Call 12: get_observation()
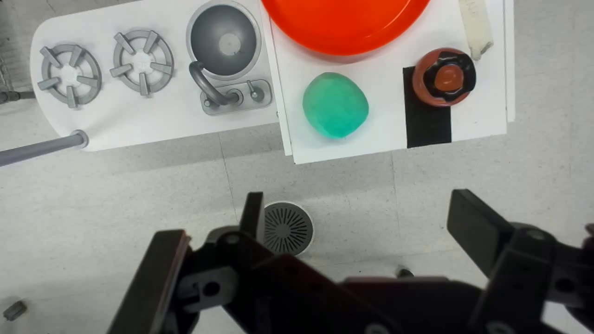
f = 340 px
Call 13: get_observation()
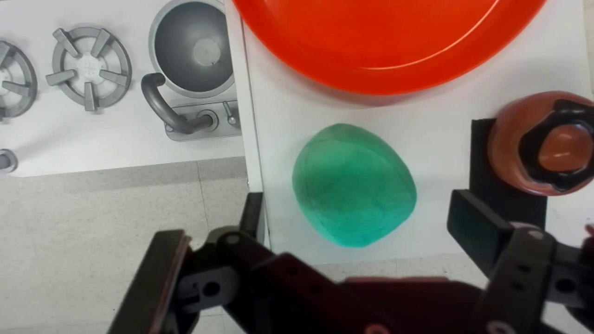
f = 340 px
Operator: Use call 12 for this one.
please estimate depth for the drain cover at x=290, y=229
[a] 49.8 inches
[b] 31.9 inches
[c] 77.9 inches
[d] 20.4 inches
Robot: [a] 49.8 inches
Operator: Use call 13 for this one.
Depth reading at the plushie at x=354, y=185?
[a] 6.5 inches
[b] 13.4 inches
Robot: [a] 6.5 inches
